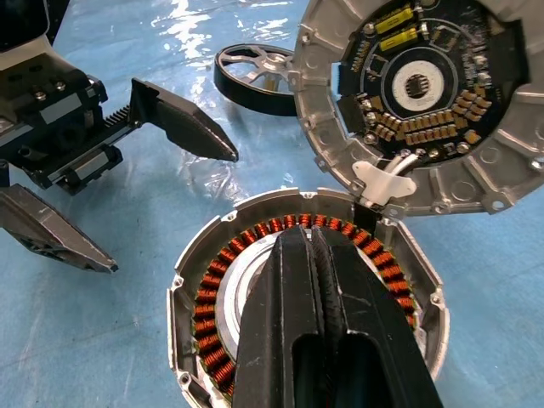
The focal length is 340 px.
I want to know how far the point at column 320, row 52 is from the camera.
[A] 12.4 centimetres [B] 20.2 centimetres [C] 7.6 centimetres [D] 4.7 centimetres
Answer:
[A] 12.4 centimetres
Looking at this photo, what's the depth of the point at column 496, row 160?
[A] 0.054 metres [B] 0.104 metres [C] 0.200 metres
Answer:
[B] 0.104 metres
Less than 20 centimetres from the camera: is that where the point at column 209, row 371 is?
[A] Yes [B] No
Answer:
[A] Yes
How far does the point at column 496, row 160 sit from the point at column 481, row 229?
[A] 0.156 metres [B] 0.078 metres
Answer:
[B] 0.078 metres
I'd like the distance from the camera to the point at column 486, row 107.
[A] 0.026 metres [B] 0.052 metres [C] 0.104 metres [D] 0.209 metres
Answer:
[C] 0.104 metres
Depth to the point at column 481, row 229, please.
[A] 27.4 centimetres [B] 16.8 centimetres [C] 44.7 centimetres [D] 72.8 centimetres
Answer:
[B] 16.8 centimetres
